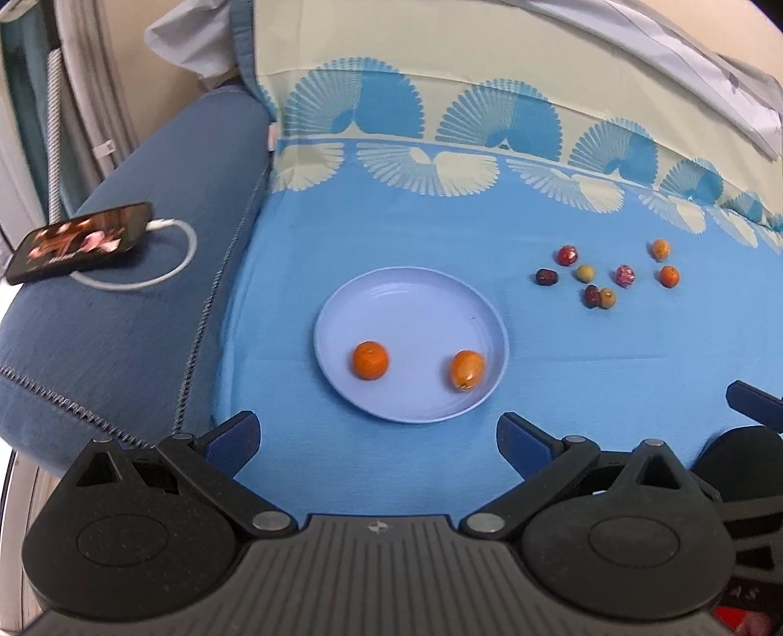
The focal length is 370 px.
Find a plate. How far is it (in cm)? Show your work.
Pixel: (422, 314)
Edge pixels: (314, 345), (508, 345)
Size in pixels = 508 − 314 = 194 px
Actual size ≈ 20.0 cm
Depth = focal length × actual size / size in pixels = 370 × 20.0 / 194 = 38.1 cm
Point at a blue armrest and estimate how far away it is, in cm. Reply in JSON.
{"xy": [91, 363], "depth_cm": 20.1}
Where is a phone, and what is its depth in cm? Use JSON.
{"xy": [91, 241], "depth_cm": 23.6}
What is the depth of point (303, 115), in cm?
58.0
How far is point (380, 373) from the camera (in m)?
0.351
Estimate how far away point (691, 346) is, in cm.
39.3
